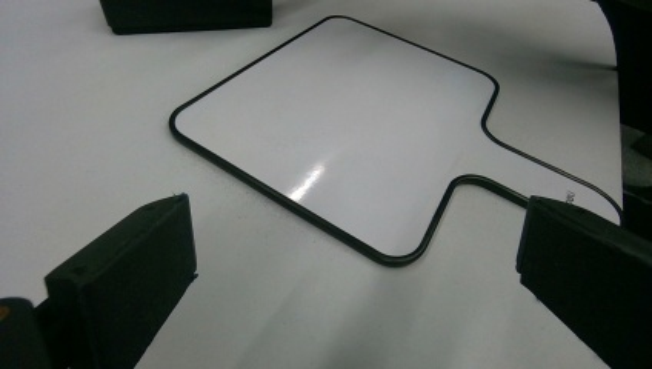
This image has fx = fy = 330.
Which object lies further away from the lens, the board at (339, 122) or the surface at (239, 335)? board at (339, 122)
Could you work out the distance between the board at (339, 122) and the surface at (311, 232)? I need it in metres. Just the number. 0.082
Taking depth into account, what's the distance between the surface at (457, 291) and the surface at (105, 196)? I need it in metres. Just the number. 0.173
